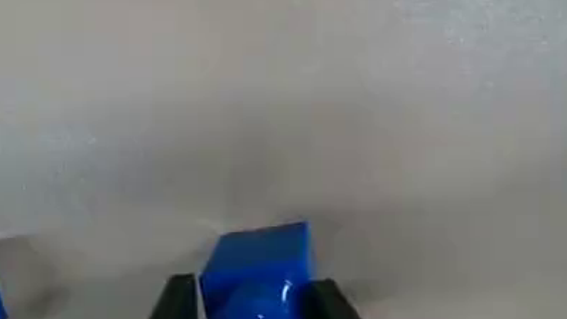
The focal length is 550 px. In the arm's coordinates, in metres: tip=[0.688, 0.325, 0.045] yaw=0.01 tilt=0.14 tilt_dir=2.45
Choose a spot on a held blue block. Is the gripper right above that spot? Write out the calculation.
Held blue block: pixel (257, 259)
Going straight down, the gripper lands at: (260, 296)
Gap right in the picture ≈ -0.001 m
Gap up in the picture ≈ 0.009 m
Picture right, in the arm's axes = (cos(yaw), sin(yaw)) = (cos(0.01), sin(0.01)) = (1.000, 0.010)
Picture up, in the arm's axes = (-sin(yaw), cos(yaw)) = (-0.010, 1.000)
Move = gap right * picture right + gap up * picture up = -0.001 * (1.000, 0.010) + 0.009 * (-0.010, 1.000) = (-0.001, 0.009) m
New position = tip + move = (0.688, 0.325) + (-0.001, 0.009) = (0.687, 0.334) m
Distance to move = sqrt((-0.001)^2 + 0.009^2) = 0.009 m
Lined up (within 0.02 m)? 0.009 < 0.02, so yes
